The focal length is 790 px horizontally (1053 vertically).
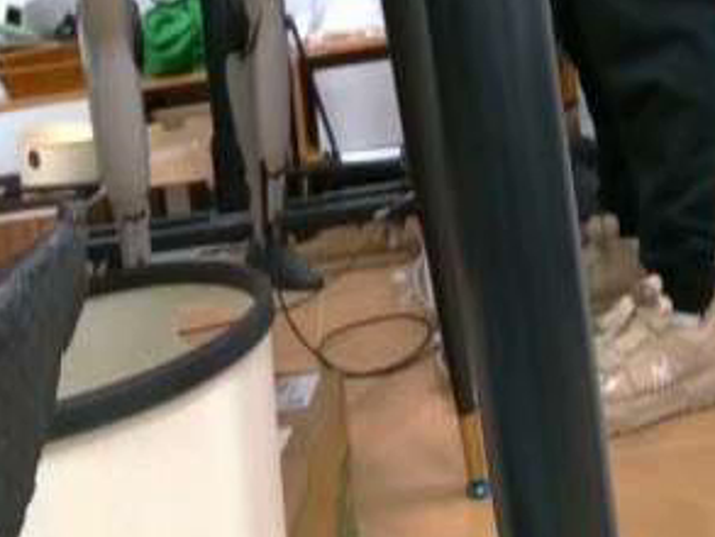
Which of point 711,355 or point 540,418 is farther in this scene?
point 711,355

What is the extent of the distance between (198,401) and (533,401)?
15.3cm

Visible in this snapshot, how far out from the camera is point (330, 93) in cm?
232.7

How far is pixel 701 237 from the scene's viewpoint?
1.174m

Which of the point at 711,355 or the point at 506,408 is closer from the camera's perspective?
the point at 506,408

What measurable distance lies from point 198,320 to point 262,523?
0.140 metres

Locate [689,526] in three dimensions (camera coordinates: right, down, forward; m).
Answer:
(0.415, 0.240, 0.997)

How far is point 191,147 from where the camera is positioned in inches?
80.63

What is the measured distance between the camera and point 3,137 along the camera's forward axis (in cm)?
231.8

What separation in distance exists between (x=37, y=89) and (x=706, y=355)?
6.283ft

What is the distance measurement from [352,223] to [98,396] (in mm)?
1660

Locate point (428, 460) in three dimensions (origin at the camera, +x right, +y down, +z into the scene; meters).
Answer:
(0.108, 0.216, 1.206)

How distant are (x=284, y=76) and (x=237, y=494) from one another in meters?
0.936

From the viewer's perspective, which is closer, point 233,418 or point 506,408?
point 506,408

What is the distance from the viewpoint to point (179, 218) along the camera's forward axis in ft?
6.644

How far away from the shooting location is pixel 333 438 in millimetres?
917

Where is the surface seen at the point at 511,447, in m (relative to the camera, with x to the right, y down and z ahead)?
(0.062, 0.054, 0.322)

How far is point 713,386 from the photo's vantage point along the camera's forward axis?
1.202 meters

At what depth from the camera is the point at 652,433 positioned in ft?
3.853

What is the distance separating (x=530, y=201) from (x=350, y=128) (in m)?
2.066

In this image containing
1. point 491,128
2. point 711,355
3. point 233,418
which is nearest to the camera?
point 491,128

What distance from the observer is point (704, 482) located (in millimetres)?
1063

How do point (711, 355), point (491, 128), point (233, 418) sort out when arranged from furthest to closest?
point (711, 355)
point (233, 418)
point (491, 128)
